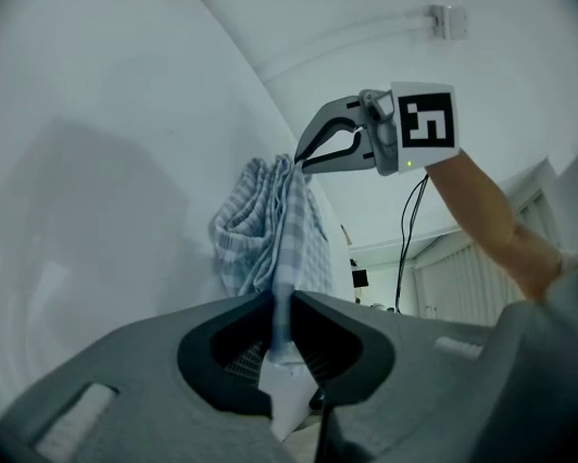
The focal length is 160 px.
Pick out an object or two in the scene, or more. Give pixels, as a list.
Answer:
- pants [273,228]

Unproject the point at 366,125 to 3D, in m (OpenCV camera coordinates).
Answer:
(0.092, -0.122, 0.158)

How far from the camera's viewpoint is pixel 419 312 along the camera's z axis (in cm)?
399.9

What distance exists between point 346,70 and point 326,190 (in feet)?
1.754

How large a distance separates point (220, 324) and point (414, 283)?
5.933 meters

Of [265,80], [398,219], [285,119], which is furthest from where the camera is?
[398,219]

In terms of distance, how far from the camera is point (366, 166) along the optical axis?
0.183 meters

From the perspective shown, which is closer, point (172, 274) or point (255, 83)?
point (172, 274)

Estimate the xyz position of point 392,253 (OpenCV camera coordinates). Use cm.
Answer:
(243.5, 56.9, 353.1)

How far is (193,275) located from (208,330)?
0.197 ft

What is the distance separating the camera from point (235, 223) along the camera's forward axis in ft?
0.474

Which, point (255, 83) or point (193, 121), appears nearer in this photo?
point (193, 121)

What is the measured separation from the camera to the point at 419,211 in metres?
1.043

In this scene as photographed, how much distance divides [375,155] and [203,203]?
0.192 meters

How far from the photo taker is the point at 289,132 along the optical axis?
0.369 meters

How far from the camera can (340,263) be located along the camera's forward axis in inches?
24.63

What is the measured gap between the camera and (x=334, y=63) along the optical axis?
0.853ft

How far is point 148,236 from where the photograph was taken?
0.080m
